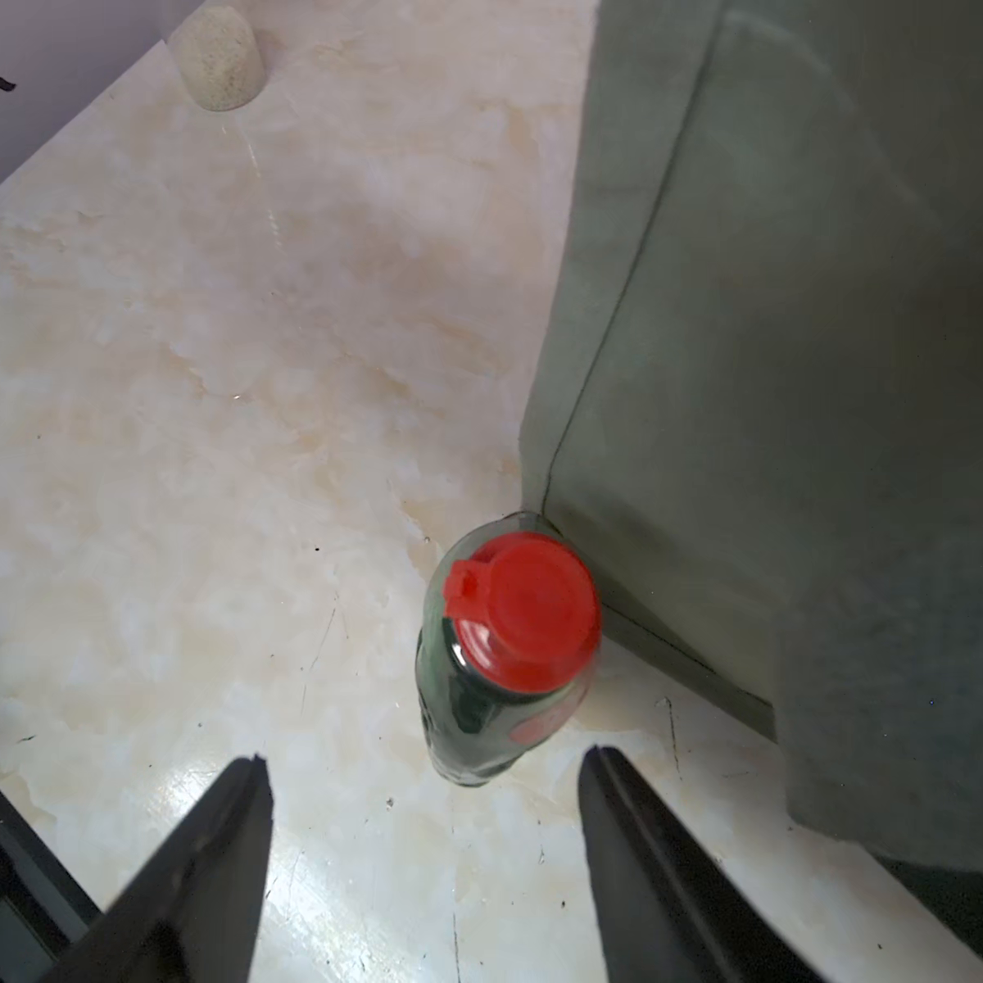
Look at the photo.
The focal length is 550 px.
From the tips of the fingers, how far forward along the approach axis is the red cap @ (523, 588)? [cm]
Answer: 2.0cm
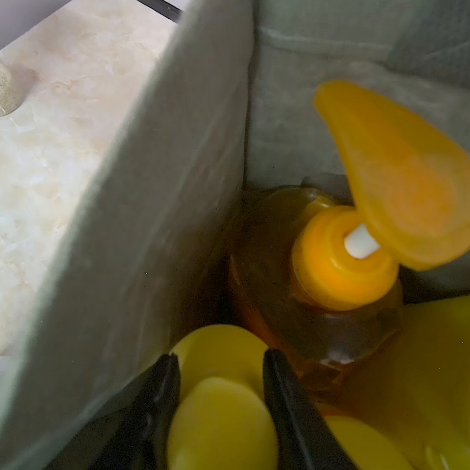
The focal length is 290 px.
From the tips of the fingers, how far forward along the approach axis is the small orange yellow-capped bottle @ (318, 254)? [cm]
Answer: 2.2cm
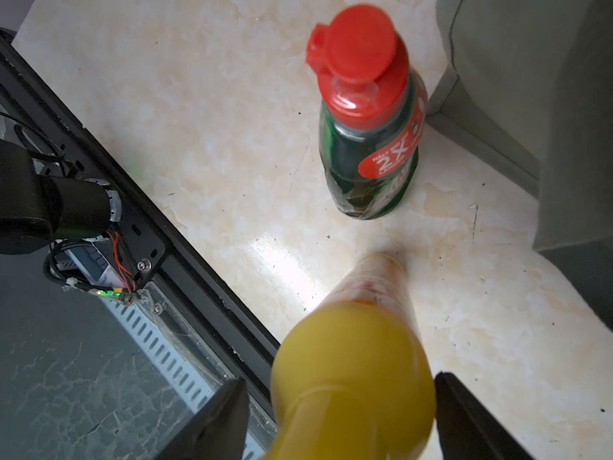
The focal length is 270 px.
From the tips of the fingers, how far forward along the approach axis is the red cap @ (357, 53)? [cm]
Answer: 3.1cm
